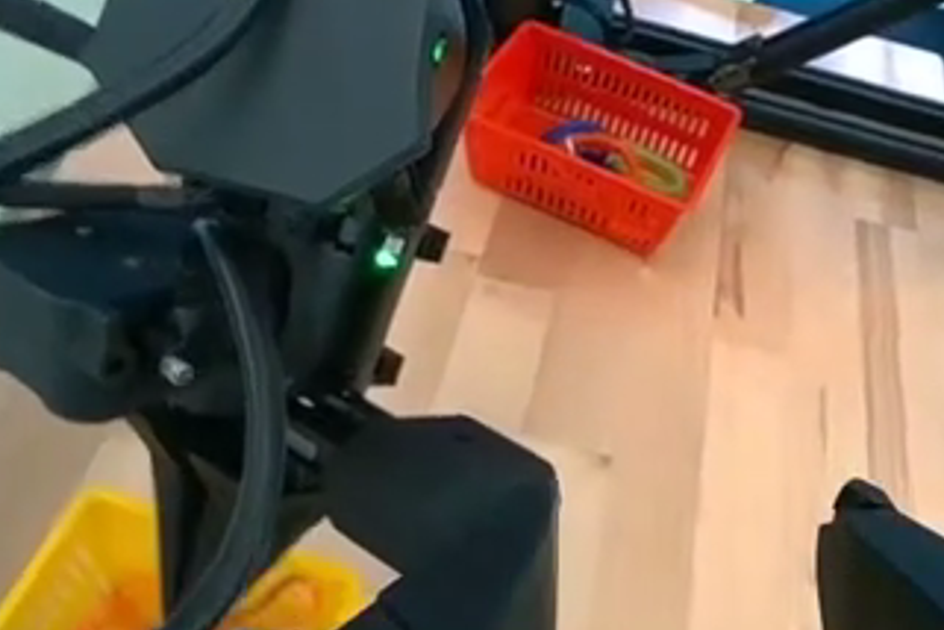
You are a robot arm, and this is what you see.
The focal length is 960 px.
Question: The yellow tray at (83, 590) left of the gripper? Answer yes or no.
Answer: Yes

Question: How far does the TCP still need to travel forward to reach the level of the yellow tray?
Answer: 21.3 cm

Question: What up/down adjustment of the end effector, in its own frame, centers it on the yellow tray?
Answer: 15.1 cm down

